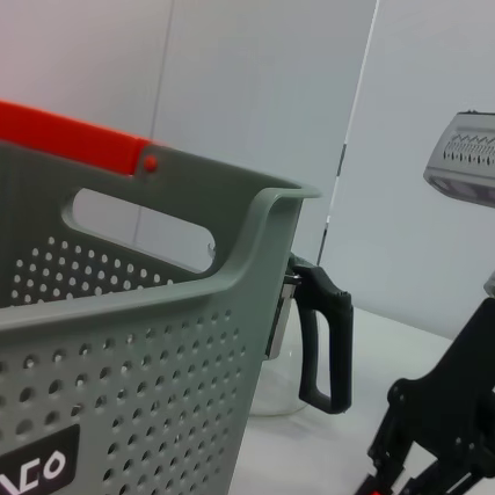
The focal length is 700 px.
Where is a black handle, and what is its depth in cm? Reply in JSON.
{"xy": [317, 295], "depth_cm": 52.0}
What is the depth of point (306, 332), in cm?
53.5
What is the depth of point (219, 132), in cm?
67.9
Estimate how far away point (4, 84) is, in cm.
46.0
